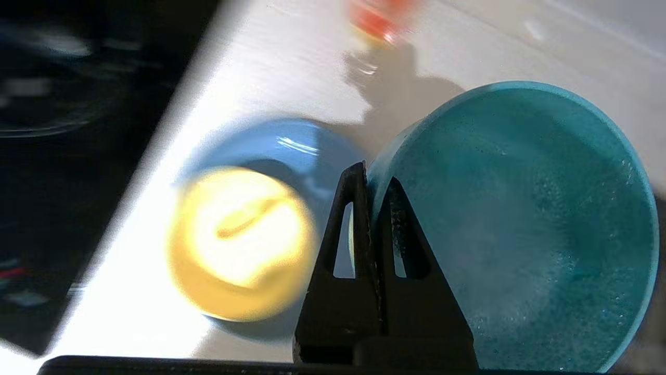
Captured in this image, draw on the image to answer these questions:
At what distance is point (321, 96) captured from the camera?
351 millimetres

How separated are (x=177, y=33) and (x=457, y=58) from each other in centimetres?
29.9

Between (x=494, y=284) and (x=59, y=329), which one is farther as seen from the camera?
(x=59, y=329)

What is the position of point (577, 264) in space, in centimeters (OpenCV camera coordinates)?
(11.7, 3.5, 16.1)

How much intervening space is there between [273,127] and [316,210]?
90mm

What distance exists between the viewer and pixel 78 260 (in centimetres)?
31.1

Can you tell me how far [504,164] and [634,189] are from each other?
5.1 centimetres

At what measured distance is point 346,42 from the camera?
36.3cm

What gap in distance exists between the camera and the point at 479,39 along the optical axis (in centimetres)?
37.7

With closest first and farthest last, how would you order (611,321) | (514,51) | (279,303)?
(611,321), (279,303), (514,51)

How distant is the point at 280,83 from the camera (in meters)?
0.349

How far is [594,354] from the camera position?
13.9cm

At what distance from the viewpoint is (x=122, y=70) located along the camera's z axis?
335 millimetres

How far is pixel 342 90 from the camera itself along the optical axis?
354 mm

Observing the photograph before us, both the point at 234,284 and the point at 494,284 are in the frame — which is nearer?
the point at 494,284

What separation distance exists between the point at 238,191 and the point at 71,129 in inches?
7.21

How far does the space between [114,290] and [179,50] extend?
9.58 inches

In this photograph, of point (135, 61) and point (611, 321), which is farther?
point (135, 61)

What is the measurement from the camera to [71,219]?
31.4 centimetres

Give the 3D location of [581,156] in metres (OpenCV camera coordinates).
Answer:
(0.114, -0.016, 0.154)

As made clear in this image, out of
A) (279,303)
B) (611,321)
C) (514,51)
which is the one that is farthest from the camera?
(514,51)

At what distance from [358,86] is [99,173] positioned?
269 mm

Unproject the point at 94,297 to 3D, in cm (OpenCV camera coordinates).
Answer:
(-22.0, 9.8, 31.0)
